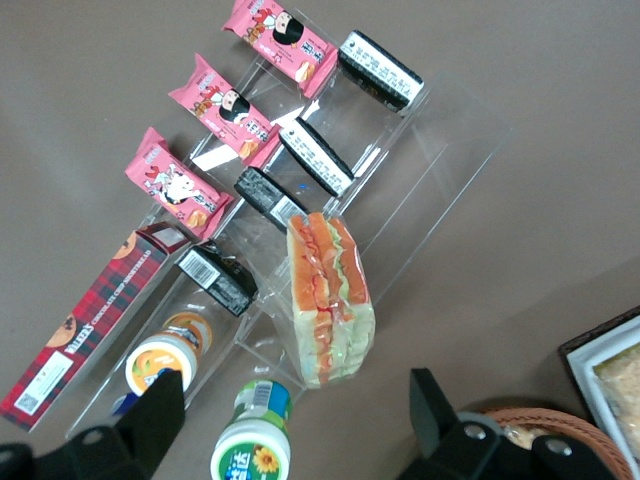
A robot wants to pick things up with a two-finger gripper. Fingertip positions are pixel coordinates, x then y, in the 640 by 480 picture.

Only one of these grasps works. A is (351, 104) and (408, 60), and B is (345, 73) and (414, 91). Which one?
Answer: A

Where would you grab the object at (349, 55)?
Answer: [[350, 110], [408, 53]]

